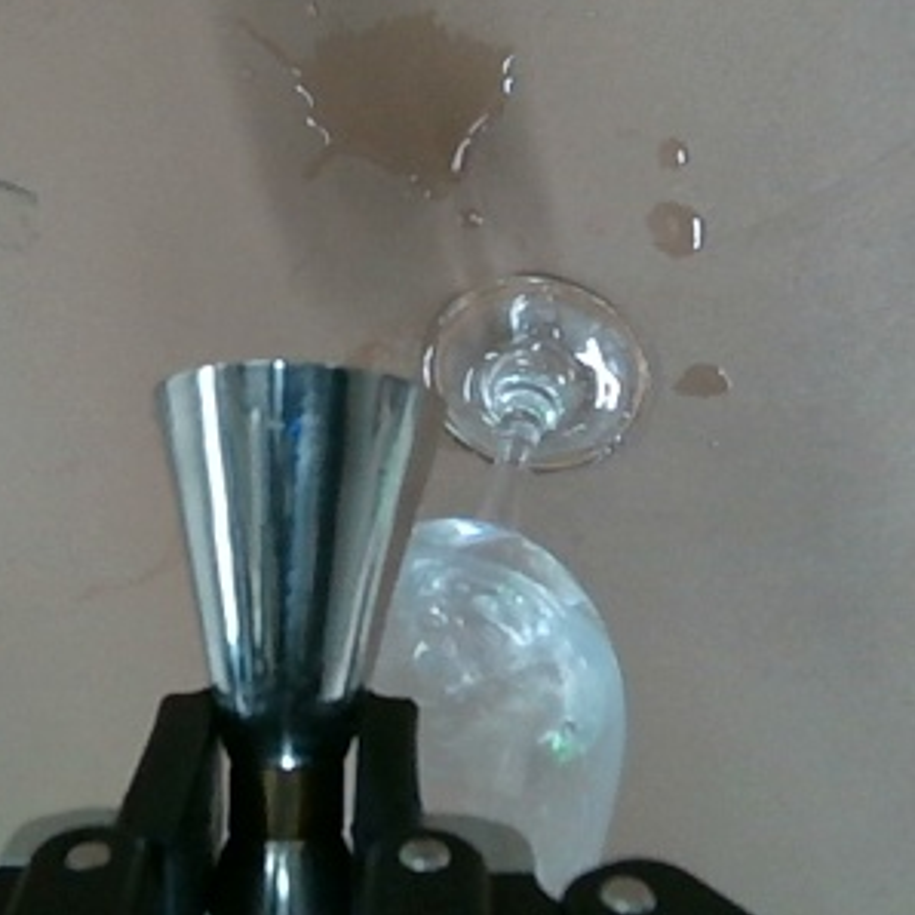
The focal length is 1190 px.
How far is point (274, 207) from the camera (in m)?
0.363
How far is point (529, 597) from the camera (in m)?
0.249
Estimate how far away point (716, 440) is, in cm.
36.4
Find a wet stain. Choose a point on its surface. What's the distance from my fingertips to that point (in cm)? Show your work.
Where the fingertips would meet: pixel (285, 813), depth ~ 16.4 cm
Wet stain: pixel (409, 109), depth ~ 33.6 cm
Forward = object depth - fingertip depth = 33.6 - 16.4 = 17.2 cm
Right of the fingertips ~ 2.4 cm
Down from the fingertips ~ -13.4 cm
Distance = sqrt(forward**2 + right**2 + down**2) = sqrt(17.2**2 + 2.4**2 + (-13.4)**2) = 21.9 cm
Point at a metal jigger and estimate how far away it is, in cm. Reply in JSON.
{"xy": [293, 538], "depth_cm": 15.1}
